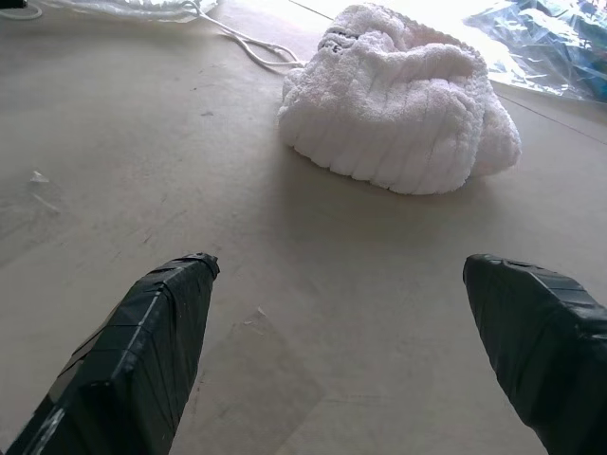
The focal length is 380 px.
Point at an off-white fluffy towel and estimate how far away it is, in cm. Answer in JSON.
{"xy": [395, 108], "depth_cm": 19.7}
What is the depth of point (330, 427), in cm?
13.5
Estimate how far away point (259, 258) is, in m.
0.177
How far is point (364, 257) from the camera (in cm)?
18.4
